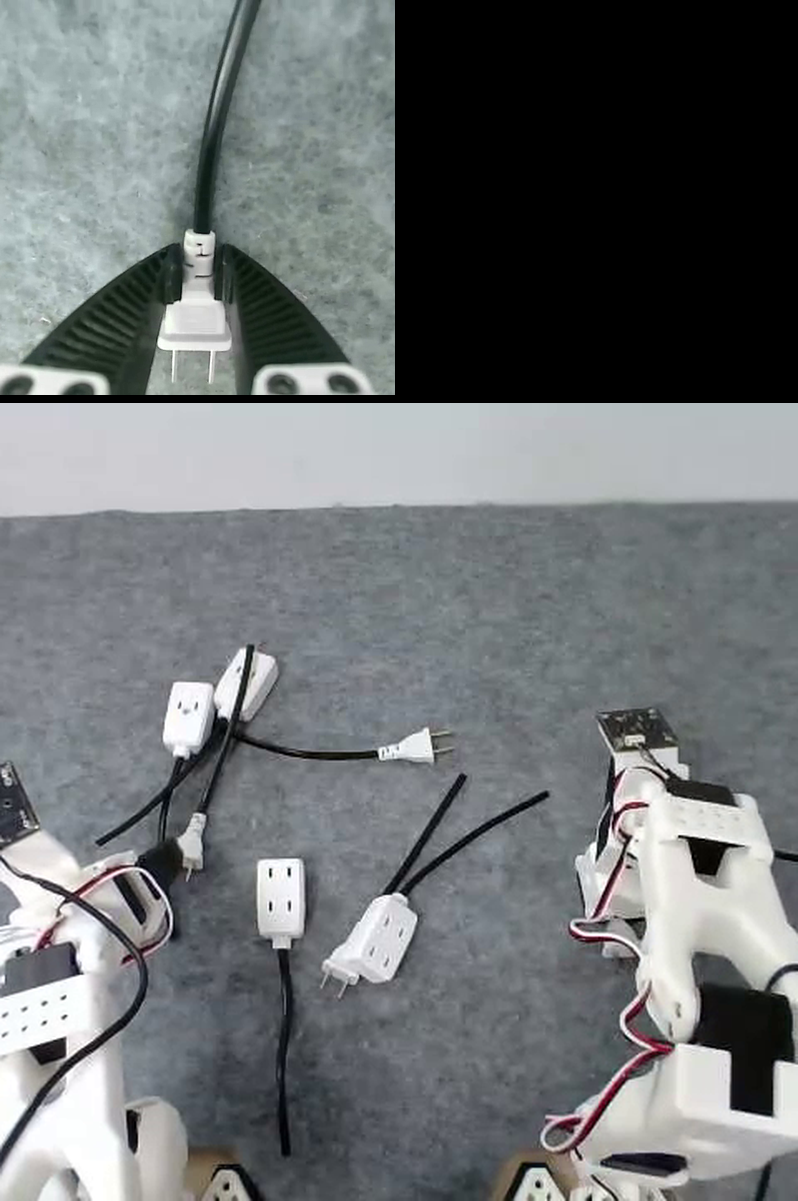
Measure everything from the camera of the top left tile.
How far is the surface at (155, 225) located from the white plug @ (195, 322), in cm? Close to 3.4 cm.
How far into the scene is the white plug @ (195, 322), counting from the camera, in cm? That's 12.3 cm.
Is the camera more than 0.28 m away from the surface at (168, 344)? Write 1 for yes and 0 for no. 0
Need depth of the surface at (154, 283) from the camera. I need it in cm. Maybe 10.7 cm.
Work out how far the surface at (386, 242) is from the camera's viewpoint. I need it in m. Its depth is about 0.122 m.
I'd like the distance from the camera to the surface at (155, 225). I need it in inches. Depth: 4.8 in.
